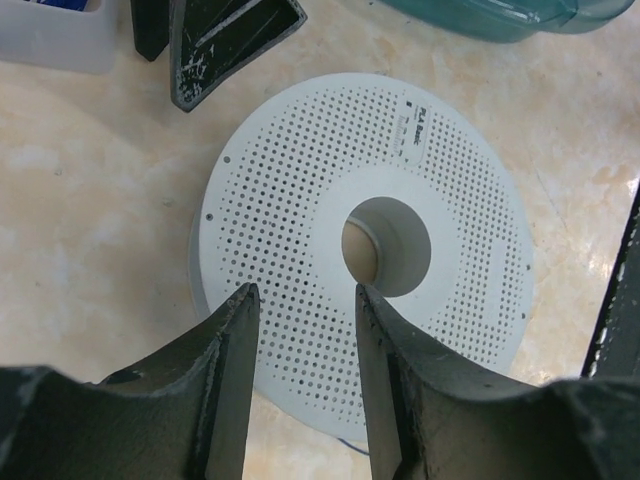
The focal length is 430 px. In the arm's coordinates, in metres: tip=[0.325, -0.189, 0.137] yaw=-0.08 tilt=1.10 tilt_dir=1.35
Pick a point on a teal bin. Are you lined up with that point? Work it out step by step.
Teal bin: pixel (481, 22)
Where the gripper would land if lowered straight down: (275, 306)
Gap right in the picture ~ 0.185 m
Gap up in the picture ~ 0.244 m
Picture right, in the arm's axes = (cos(yaw), sin(yaw)) = (cos(-0.08), sin(-0.08)) = (0.997, -0.080)
Picture up, in the arm's axes = (-sin(yaw), cos(yaw)) = (0.080, 0.997)
Move = gap right * picture right + gap up * picture up = 0.185 * (0.997, -0.080) + 0.244 * (0.080, 0.997) = (0.204, 0.228) m
New position = tip + move = (0.325, -0.189) + (0.204, 0.228) = (0.529, 0.039) m
Length of the move = sqrt(0.204**2 + 0.228**2) = 0.306 m
Lined up (within 0.02 m)? 0.306 >= 0.02, so no
